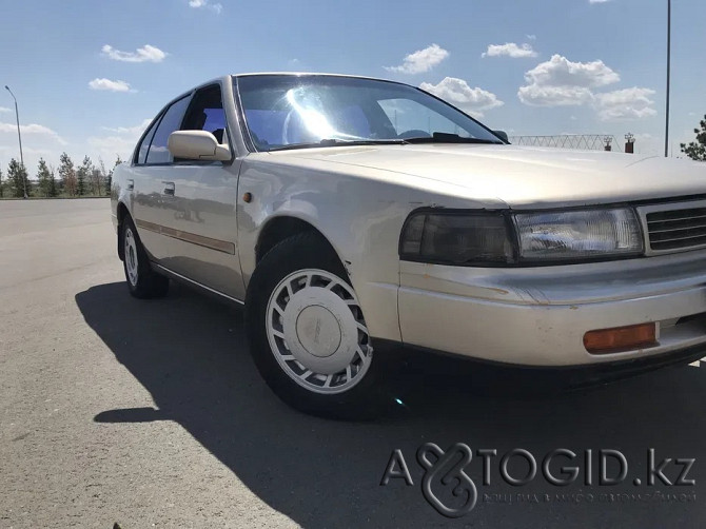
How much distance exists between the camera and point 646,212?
6.87 feet

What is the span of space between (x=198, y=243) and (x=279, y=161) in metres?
1.00

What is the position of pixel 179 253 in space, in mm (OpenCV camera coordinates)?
(-1145, -73, 4023)

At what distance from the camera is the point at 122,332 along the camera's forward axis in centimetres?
430

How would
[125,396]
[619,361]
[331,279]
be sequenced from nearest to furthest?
[619,361] < [331,279] < [125,396]

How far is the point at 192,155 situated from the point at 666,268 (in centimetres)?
236

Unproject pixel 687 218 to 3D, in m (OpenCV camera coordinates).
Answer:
(1.21, -0.17, 2.21)

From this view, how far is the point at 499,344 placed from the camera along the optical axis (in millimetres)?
1963

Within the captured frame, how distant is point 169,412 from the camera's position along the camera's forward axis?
2.85m

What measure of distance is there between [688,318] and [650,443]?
0.59 meters

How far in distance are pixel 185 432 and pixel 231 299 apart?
95 centimetres

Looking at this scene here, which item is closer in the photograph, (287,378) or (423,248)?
(423,248)

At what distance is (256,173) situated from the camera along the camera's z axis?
3006 millimetres

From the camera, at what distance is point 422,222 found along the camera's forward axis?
2121 millimetres

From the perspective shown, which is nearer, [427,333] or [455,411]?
[427,333]

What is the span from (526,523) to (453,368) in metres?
0.53

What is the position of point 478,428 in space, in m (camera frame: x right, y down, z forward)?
(0.53, 0.70, 2.59)

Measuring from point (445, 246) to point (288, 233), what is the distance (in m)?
1.05

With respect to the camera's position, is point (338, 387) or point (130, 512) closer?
point (130, 512)

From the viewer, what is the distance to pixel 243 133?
3.32 metres

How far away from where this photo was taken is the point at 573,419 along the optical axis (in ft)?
8.71

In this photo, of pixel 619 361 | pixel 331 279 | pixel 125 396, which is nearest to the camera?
pixel 619 361

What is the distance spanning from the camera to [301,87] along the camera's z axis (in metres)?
3.62
